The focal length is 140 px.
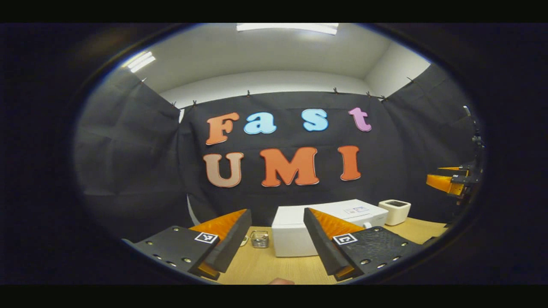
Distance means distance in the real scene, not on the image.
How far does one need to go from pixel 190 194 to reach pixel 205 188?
20.1 cm

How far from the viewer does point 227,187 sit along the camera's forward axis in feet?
3.18

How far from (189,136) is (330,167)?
1240 mm

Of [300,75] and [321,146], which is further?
[300,75]

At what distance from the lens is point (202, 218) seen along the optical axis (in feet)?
3.21

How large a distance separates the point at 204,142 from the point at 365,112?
144.8 cm

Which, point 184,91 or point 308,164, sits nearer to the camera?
point 308,164

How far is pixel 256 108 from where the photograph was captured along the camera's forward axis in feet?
3.52

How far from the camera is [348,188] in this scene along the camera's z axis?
890 millimetres

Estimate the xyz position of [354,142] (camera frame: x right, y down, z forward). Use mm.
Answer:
(629, -126, 934)

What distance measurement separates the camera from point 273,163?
0.95m

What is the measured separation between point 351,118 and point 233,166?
1034 millimetres

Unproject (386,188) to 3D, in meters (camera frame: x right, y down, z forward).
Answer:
(0.965, 0.305, 0.854)

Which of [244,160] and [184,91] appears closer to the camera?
[244,160]

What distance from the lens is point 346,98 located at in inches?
38.53

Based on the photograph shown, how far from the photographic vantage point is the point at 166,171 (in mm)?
855

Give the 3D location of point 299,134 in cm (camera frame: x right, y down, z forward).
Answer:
(18.9, -19.1, 98.5)

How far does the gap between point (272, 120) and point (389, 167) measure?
1.13 m

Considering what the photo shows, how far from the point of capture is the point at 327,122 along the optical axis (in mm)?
974

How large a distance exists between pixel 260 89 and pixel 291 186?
4.600 feet

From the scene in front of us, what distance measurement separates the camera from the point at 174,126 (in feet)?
3.54
